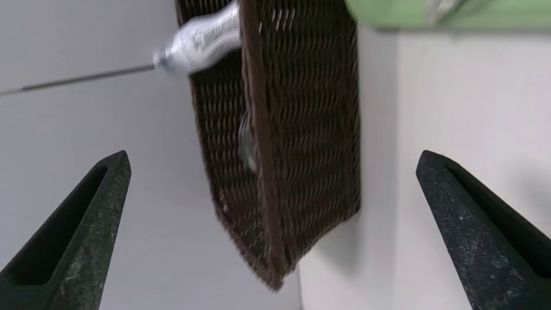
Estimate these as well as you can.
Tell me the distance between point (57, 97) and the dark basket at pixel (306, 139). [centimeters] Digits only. 25.9
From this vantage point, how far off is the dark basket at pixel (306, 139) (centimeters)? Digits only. 28.9
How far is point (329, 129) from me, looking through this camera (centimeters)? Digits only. 30.3
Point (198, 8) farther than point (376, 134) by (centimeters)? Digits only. 8.1
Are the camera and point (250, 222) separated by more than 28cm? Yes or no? Yes.
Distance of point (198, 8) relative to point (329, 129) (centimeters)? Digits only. 19.1
